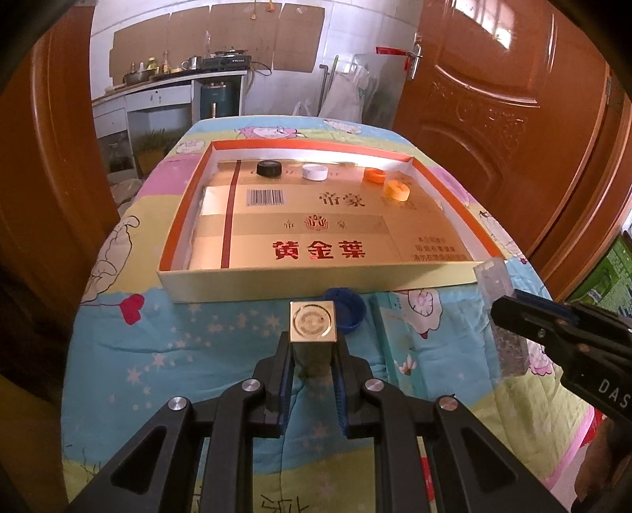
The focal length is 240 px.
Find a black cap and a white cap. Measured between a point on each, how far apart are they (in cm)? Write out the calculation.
Black cap: pixel (266, 168), depth ≈ 25.6 cm
White cap: pixel (312, 171), depth ≈ 25.8 cm
Difference in the image plane ≈ 5.3 cm
Depth difference = 25.8 - 25.6 = 0.2 cm
Total distance = √(difference in the image plane² + depth difference²) = √(5.3² + 0.2²) = 5.3 cm
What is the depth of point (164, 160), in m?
0.284
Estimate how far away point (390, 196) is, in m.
0.266
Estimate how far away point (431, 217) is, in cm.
26.0
